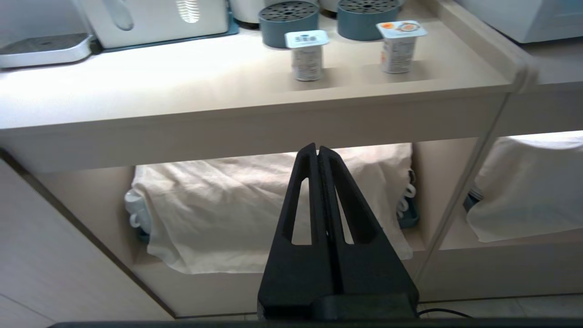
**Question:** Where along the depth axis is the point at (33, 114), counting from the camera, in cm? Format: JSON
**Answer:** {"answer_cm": 48.3}

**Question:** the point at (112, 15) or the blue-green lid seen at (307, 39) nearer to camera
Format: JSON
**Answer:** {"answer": "blue-green lid seen at (307, 39)"}

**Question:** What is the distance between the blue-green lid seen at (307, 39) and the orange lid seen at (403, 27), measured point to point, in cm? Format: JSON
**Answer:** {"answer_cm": 15.0}

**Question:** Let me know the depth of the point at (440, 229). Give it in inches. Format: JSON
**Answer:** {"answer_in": 28.5}

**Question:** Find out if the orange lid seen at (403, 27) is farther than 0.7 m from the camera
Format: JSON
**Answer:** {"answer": false}

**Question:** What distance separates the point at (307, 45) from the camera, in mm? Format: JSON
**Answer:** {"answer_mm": 437}

